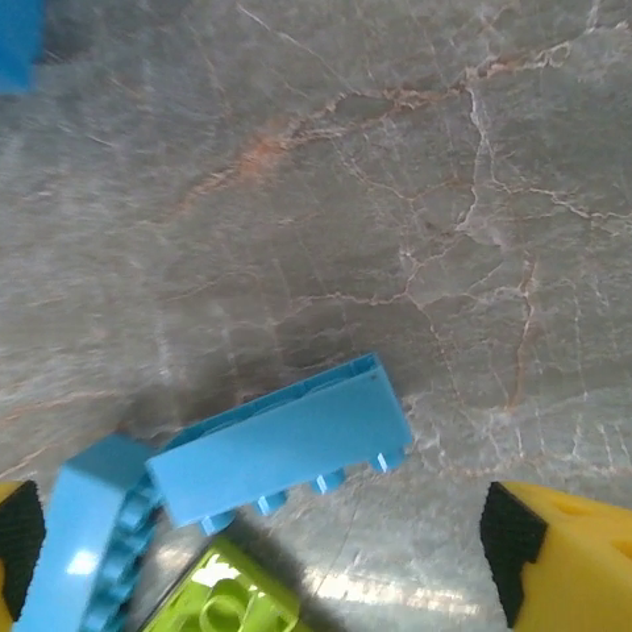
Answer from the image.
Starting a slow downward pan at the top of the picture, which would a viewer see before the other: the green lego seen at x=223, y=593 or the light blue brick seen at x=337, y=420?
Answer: the light blue brick
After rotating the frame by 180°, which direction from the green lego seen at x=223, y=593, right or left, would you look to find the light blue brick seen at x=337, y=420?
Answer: left
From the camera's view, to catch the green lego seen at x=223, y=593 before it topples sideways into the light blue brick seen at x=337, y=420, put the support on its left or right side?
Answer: right
